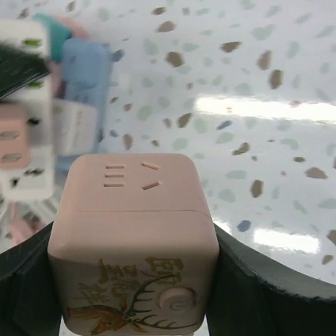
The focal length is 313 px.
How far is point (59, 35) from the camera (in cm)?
34.3
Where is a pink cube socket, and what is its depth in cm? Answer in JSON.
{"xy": [132, 222], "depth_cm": 10.3}
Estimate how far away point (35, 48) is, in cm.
23.9
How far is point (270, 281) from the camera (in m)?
0.073
